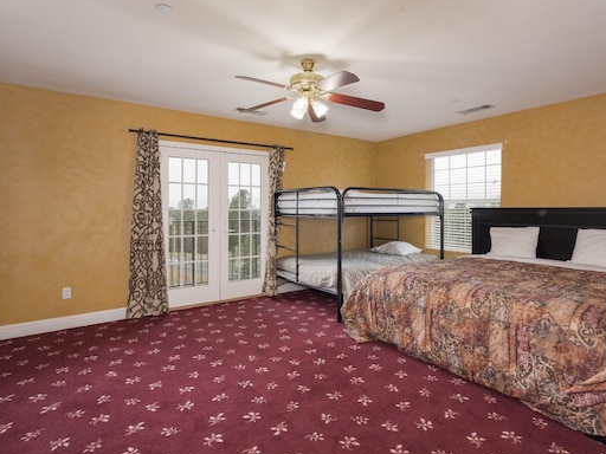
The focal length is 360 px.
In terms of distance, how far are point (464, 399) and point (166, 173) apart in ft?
12.5

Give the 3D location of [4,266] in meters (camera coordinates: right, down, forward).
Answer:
(-2.83, 0.37, 3.70)

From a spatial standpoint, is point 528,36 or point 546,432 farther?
point 528,36

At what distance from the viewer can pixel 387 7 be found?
2.08 metres

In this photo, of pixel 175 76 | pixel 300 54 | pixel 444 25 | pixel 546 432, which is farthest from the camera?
pixel 175 76

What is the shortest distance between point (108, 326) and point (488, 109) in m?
4.81

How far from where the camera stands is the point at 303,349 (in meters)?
3.15

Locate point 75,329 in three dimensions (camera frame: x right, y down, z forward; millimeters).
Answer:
(-2306, 1040, 3904)

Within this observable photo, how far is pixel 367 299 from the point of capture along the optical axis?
3288mm

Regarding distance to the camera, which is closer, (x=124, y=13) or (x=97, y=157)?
(x=124, y=13)

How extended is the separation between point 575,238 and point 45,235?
5.43m

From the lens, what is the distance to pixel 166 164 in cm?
439

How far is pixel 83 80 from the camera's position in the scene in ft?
11.5

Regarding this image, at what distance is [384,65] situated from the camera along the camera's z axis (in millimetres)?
2927

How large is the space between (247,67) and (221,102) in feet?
3.56

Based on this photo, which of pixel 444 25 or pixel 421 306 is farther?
pixel 421 306

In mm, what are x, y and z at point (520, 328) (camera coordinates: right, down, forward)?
(1338, 622, 2135)

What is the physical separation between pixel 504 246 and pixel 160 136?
4.15 m

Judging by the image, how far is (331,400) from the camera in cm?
232

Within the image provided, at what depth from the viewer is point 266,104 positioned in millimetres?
3172

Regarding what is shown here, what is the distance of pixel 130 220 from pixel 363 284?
2719 mm

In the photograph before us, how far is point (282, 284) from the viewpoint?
5.26m

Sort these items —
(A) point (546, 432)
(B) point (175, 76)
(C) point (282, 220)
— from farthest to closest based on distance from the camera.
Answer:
(C) point (282, 220), (B) point (175, 76), (A) point (546, 432)
